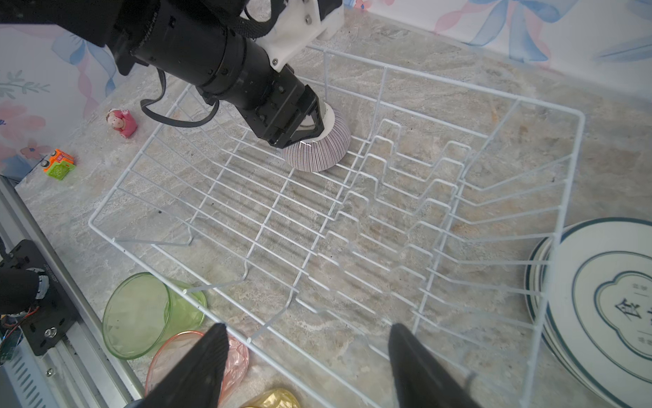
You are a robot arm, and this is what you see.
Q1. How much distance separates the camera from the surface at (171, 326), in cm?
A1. 25.1 cm

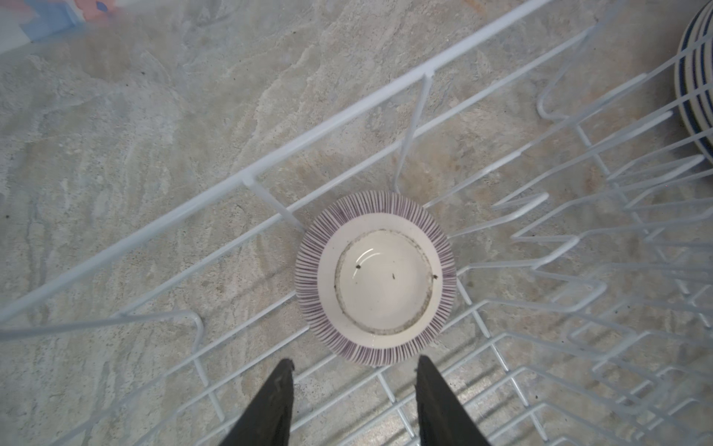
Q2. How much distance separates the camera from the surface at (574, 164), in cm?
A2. 21.8 cm

